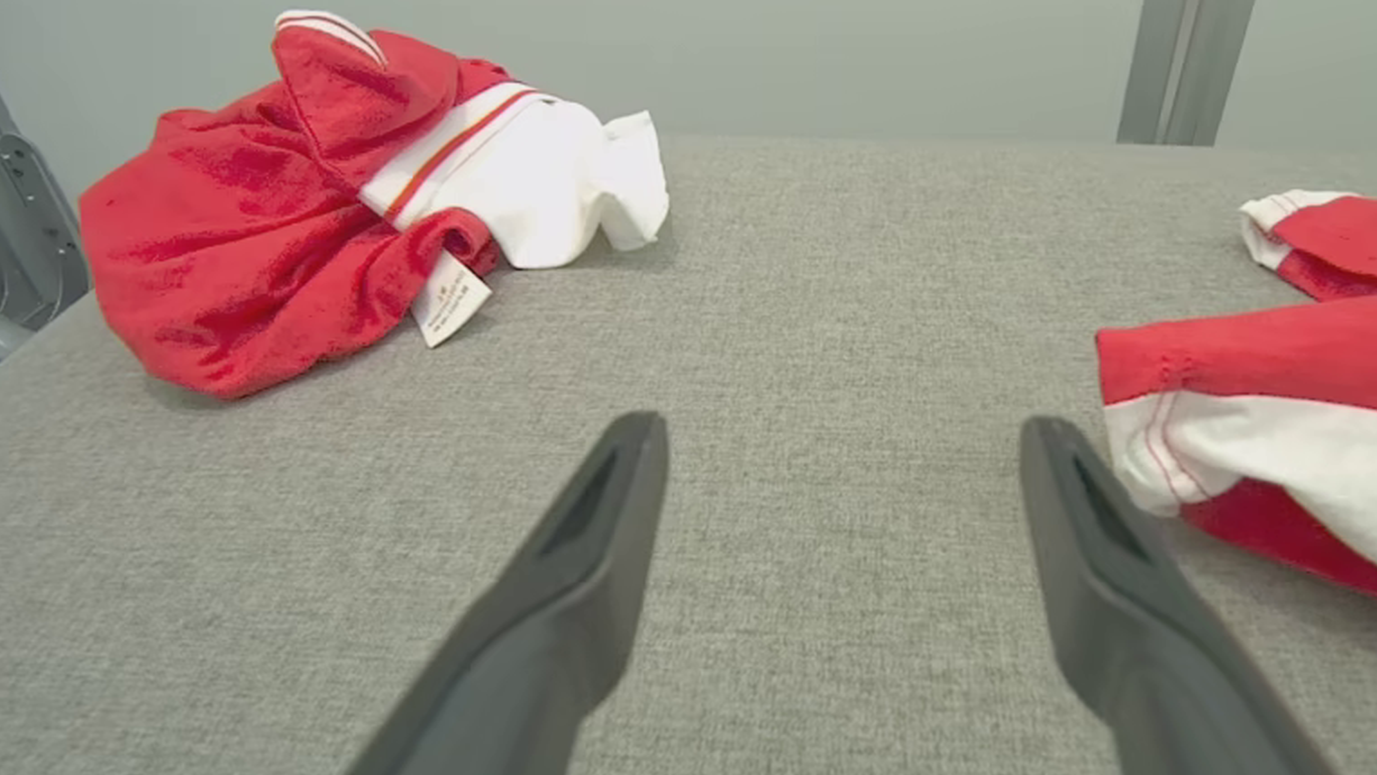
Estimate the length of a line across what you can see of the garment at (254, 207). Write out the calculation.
Actual size ≈ 17.5 cm
Opposite edges: (92, 269), (551, 96)
Size in pixels = √((551 − 92)² + (269 − 96)²) = 491 px
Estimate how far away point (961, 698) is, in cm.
18.0
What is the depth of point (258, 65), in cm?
72.2
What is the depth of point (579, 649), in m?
0.079
